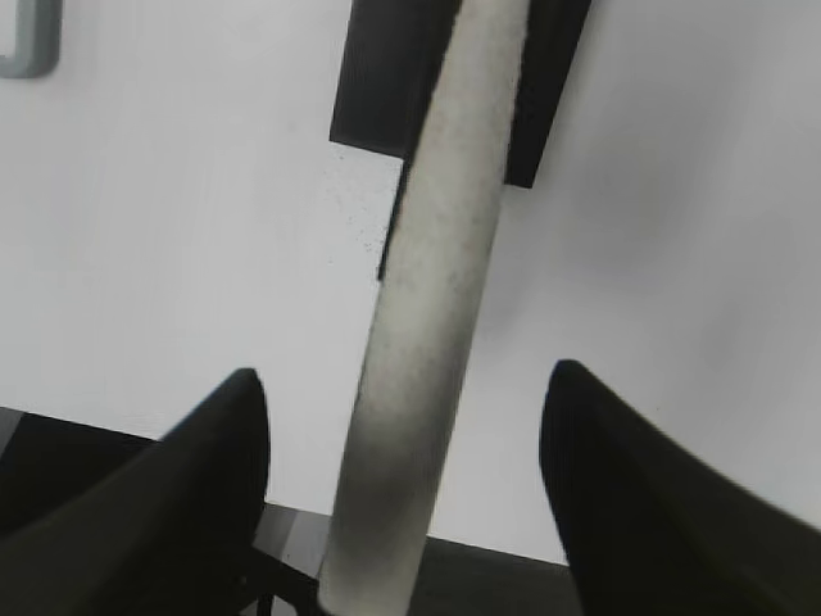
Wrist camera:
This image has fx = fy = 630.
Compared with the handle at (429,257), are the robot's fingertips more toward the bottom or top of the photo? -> bottom
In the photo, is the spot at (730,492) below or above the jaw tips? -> below
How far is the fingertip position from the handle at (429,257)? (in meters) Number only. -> 0.037
